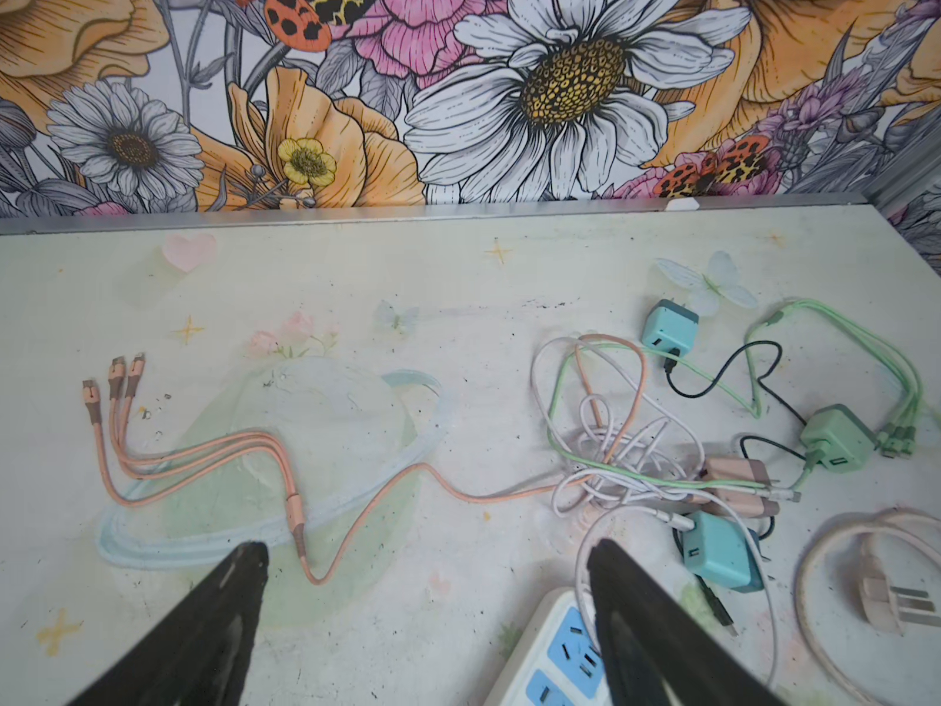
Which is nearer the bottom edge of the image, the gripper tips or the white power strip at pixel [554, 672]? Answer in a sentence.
The white power strip at pixel [554, 672] is nearer the bottom of the image than the gripper tips.
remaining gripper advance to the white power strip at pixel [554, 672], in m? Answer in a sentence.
Along the tool axis, the white power strip at pixel [554, 672] sits beyond the tool tip by 0.072 meters.
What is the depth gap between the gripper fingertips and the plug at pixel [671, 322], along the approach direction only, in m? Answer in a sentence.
The plug at pixel [671, 322] lies ahead of the gripper tips, along the gripper axis, by 0.298 meters.
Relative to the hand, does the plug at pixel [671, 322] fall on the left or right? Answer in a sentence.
The lateral correction needed for the plug at pixel [671, 322] is to the right.
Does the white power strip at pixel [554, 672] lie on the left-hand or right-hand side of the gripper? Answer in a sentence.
The white power strip at pixel [554, 672] is positioned to the gripper's right.
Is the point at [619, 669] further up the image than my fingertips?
No.
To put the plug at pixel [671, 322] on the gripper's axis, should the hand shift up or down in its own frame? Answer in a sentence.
To aim directly at the plug at pixel [671, 322], the end effector must shift, in its own frame, down.
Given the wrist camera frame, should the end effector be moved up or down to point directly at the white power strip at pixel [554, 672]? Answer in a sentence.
In this camera frame, the fingers aim at the white power strip at pixel [554, 672] once they move down.
